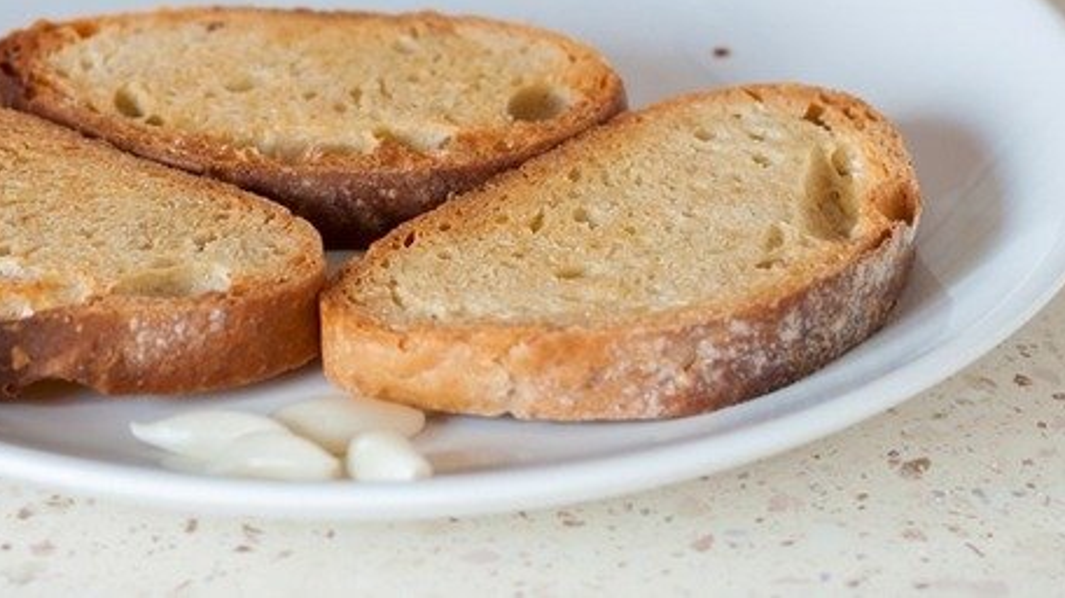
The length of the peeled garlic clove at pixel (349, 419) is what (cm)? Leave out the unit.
2.2
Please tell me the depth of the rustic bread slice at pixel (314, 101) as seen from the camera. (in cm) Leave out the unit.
59.7
